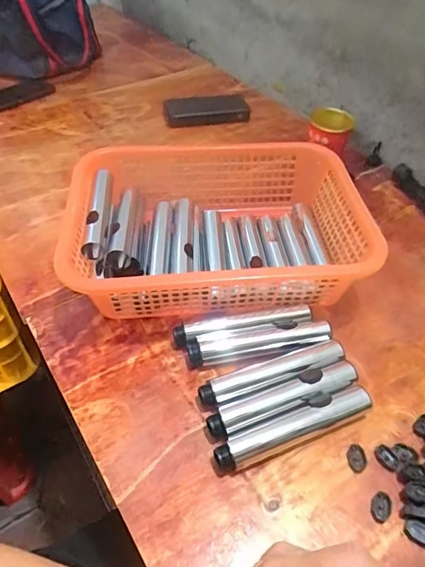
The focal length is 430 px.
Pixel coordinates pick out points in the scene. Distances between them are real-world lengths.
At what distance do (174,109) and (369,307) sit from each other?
49.4 centimetres

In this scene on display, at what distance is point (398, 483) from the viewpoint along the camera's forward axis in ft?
1.202

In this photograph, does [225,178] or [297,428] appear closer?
[297,428]

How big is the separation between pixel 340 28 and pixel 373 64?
0.290 feet

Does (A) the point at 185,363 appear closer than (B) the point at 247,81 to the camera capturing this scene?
Yes

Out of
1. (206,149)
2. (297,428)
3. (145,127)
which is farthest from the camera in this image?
(145,127)

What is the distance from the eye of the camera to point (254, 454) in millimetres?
368

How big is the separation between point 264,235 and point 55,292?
0.869 ft

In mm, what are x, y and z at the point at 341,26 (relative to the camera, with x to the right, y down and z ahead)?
(208, -414, 693)

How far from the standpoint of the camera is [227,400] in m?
0.399

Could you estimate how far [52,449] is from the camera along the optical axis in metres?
1.014

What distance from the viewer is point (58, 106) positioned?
0.835 meters

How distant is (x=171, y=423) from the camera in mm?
404

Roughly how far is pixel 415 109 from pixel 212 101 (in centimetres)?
33.3

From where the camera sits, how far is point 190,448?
1.267 feet

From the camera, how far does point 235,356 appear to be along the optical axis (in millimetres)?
441

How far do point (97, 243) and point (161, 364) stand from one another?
14.7 cm

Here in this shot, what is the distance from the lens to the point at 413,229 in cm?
59.6

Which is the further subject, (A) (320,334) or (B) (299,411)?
(A) (320,334)

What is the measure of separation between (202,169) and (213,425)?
34.0 centimetres

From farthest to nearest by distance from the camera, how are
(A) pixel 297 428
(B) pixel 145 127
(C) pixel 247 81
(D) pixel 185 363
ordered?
1. (C) pixel 247 81
2. (B) pixel 145 127
3. (D) pixel 185 363
4. (A) pixel 297 428

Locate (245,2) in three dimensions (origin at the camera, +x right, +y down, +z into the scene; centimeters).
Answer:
(6.3, -53.5, 82.0)

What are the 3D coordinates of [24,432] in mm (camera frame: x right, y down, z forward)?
(-451, 358, 1034)
